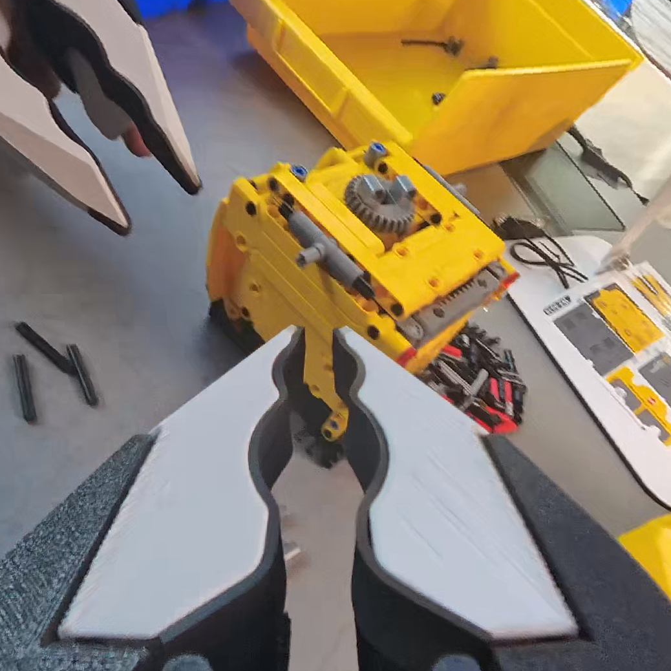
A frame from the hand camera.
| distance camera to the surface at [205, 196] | 0.33 meters. |
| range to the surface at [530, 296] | 0.38 meters. |
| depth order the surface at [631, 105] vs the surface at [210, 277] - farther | The surface at [631, 105]. |
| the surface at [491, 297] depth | 0.22 meters. |
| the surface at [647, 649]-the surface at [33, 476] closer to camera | The surface at [647, 649]. |
